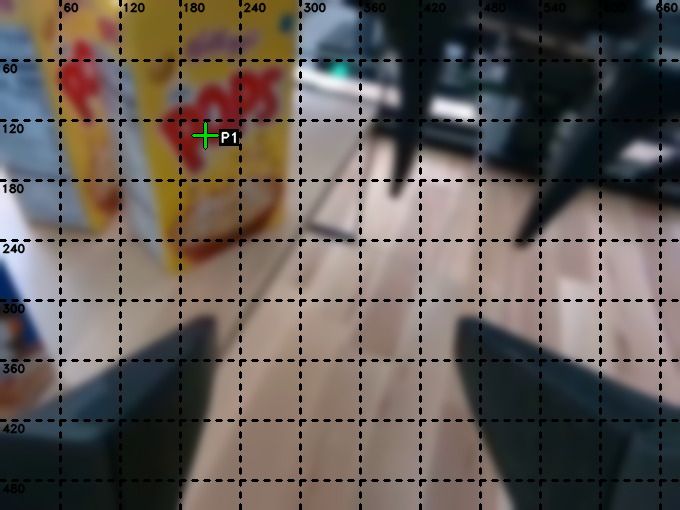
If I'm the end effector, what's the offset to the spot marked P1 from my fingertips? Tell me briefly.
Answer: The move is 2.0 inches to the left, 1.5 inches up and 3.8 inches forward.
